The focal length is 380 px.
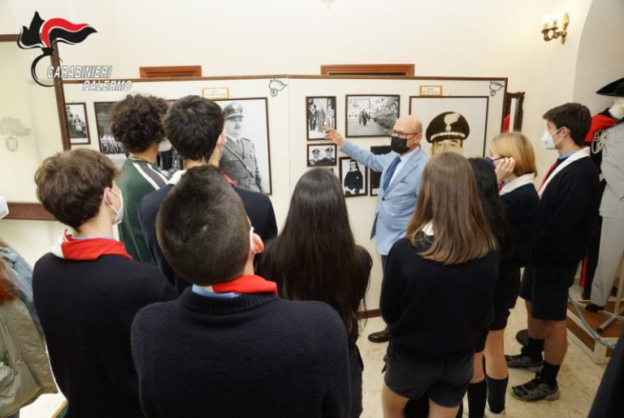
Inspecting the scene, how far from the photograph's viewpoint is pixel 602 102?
439 centimetres

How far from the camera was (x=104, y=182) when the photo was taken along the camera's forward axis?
1.37 meters

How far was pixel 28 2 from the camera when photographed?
10.5 feet

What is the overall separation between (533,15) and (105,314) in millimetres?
6040

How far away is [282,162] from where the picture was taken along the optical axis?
10.7ft

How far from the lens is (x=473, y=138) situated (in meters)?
3.57

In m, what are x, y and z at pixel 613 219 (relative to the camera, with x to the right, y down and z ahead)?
(3.12, 0.11, 3.89)

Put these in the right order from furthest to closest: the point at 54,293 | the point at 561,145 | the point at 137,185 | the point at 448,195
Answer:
the point at 561,145 → the point at 137,185 → the point at 448,195 → the point at 54,293

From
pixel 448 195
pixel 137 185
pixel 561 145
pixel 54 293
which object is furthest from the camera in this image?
pixel 561 145

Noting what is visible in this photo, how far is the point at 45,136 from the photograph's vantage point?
10.3 ft

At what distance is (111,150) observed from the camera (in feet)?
10.4

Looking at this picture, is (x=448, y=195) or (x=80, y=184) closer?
(x=80, y=184)

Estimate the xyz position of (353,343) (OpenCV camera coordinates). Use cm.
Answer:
(19, 60, 168)

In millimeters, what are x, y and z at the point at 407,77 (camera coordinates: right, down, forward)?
(844, -1160, 3328)

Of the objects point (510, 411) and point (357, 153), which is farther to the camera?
point (357, 153)

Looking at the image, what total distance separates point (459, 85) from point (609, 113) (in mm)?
1955

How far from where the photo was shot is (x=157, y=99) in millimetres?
2145

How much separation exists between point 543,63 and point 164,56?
16.1 feet

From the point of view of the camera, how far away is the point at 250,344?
31.5 inches

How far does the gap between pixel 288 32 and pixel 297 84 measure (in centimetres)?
215

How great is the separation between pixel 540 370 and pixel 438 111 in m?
2.31

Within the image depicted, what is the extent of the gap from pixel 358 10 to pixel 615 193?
364cm

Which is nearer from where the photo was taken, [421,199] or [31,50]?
[421,199]
